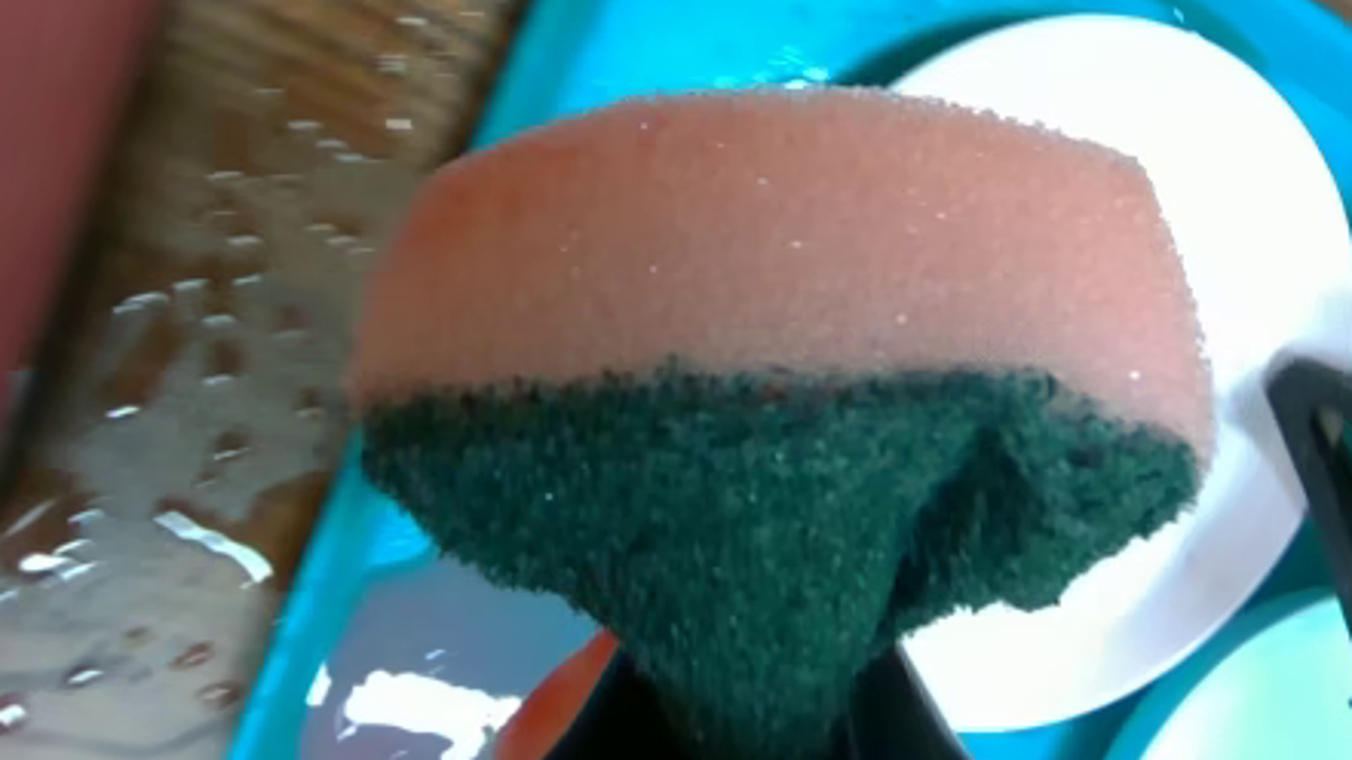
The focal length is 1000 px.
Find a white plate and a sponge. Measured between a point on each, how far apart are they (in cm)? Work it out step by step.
White plate: pixel (1117, 81), depth ≈ 25.1 cm
Sponge: pixel (786, 384), depth ≈ 6.2 cm
Offset in the image plane ≈ 10.2 cm
Depth offset = 25.1 − 6.2 = 18.9 cm
Total distance = √(offset in the image plane² + depth offset²) = √(10.2² + 18.9²) = 21.5 cm
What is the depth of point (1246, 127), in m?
0.265
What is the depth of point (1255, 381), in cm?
28.9
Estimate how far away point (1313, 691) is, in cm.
31.9
